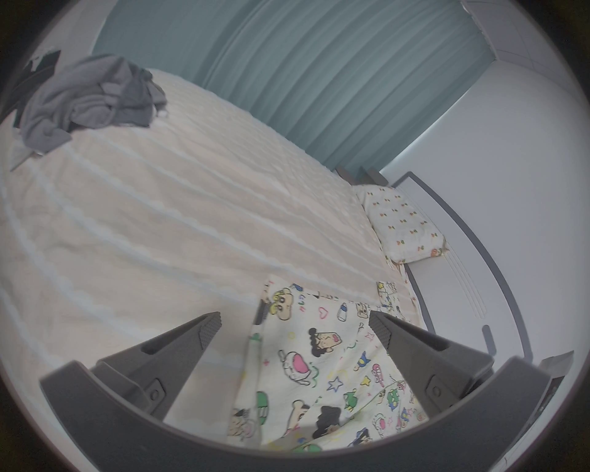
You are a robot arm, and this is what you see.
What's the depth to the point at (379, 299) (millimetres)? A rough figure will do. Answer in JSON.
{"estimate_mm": 415}
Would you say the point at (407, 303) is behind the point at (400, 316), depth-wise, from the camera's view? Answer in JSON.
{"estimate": true}
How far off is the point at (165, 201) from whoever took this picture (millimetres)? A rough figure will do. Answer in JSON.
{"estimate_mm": 193}
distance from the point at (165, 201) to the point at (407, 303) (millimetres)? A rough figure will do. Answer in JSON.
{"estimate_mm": 882}
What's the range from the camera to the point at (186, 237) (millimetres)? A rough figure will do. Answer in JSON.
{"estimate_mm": 188}
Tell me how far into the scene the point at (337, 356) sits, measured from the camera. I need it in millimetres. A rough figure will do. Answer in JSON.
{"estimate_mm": 212}
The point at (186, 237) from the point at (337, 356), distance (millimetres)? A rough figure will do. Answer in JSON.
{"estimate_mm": 287}
